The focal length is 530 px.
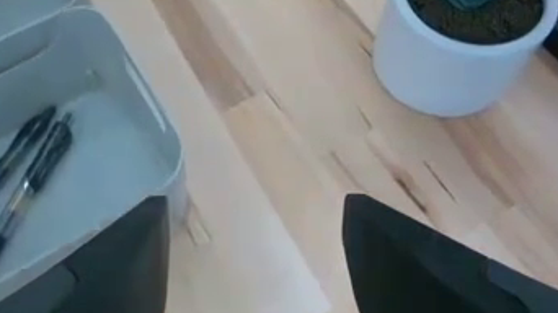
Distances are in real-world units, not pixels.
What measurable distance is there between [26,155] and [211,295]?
160 mm

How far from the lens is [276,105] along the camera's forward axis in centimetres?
38.0

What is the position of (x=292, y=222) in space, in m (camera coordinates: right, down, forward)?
(0.007, 0.041, 0.344)

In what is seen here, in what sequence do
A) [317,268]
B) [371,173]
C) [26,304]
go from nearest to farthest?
1. [26,304]
2. [317,268]
3. [371,173]

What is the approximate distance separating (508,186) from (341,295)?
0.422 feet

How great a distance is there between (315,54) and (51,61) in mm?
190

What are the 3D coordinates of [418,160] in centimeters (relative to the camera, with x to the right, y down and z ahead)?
(9.0, 0.2, 36.5)

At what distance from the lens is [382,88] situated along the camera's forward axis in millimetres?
388

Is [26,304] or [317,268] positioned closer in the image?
[26,304]

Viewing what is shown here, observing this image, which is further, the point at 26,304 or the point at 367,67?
the point at 367,67

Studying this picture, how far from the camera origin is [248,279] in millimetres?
328

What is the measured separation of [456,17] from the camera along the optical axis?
0.326 metres

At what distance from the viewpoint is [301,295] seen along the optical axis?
1.068 feet

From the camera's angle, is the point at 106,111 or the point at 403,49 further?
the point at 106,111

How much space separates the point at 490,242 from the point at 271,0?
23.3 centimetres

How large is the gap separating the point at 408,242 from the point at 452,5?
0.277m

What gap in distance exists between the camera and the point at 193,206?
0.347m

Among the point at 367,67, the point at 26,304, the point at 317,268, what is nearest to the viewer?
the point at 26,304

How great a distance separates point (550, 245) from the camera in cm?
34.3

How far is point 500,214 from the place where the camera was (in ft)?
1.150

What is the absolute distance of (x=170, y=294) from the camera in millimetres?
323

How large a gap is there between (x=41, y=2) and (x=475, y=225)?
1.198 ft

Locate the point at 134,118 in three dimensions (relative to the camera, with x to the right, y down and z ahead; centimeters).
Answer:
(-10.2, -2.7, 36.4)
